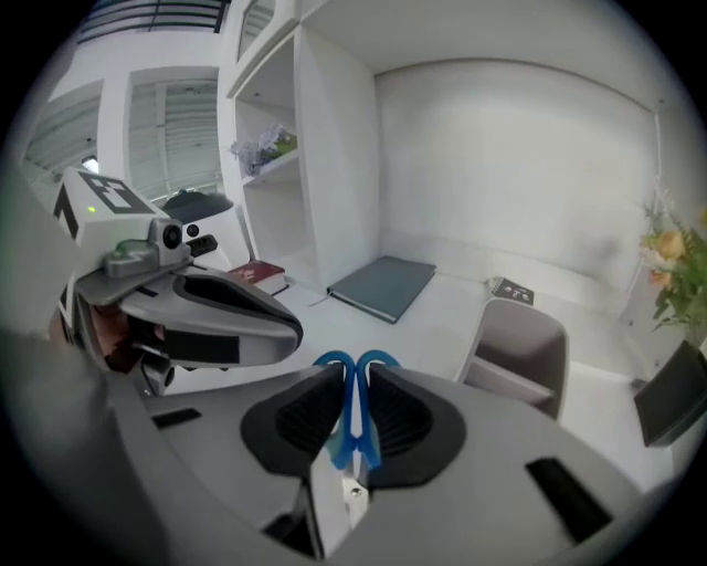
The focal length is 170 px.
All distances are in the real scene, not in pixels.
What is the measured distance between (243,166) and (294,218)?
235 mm

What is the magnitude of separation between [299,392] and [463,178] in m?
0.44

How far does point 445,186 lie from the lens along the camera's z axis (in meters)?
0.32

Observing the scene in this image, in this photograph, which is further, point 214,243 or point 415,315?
point 214,243

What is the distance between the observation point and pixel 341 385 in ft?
0.34

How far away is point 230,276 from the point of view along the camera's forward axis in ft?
0.38

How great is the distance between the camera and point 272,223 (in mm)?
443

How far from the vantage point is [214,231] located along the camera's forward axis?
0.62m

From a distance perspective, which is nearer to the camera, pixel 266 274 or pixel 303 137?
pixel 303 137

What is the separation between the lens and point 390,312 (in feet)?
0.85

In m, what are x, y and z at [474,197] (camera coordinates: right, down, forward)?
(0.256, -0.187, 0.296)

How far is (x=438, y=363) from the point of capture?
0.610 ft

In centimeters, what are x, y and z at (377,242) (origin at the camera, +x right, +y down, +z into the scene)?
(5.7, -11.2, 45.6)

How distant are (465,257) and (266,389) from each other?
1.392 feet

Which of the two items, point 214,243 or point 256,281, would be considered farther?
point 214,243

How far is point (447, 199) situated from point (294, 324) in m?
0.40

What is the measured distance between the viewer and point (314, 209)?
253mm
